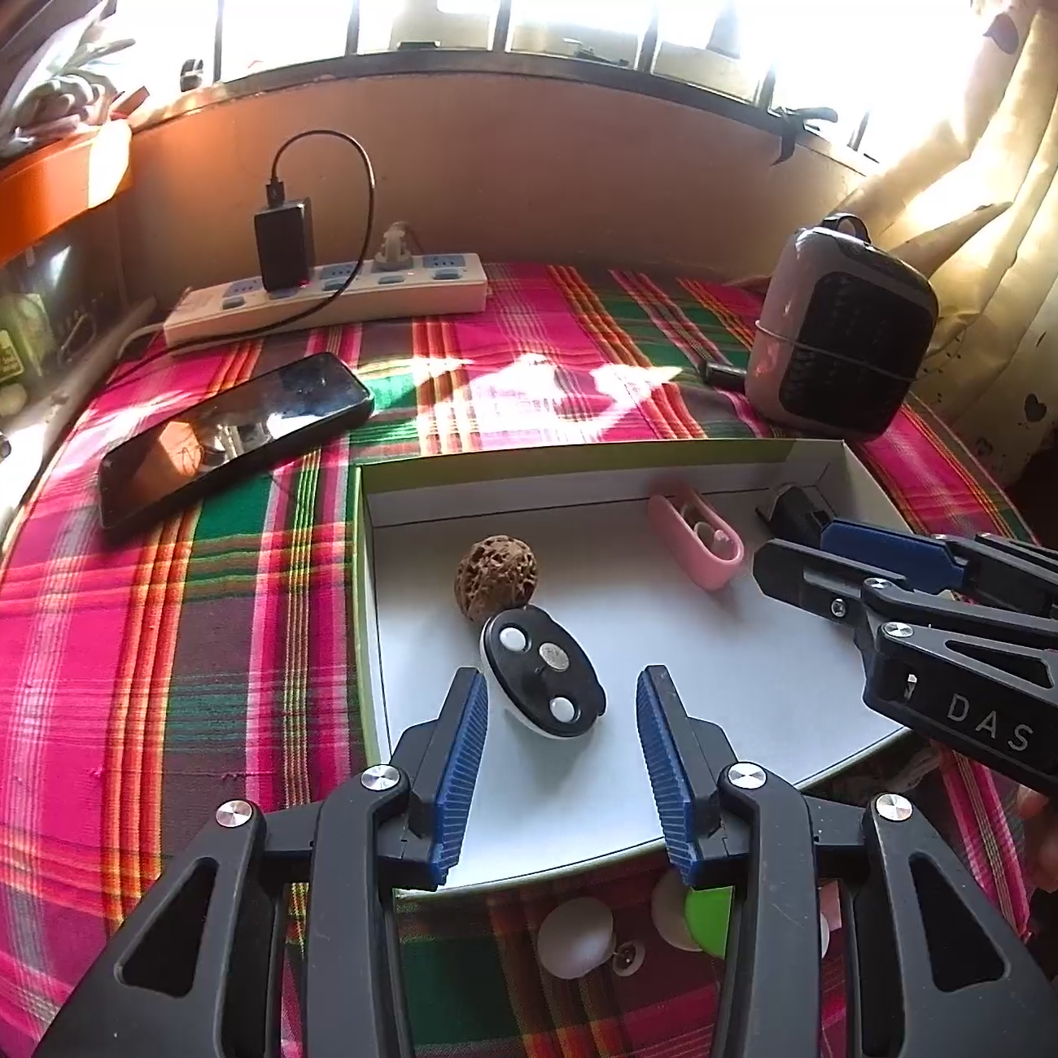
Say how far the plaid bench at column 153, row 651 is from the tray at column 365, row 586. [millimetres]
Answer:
approx. 103 mm
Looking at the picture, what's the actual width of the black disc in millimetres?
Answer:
approx. 46 mm
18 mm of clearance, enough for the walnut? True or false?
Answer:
false
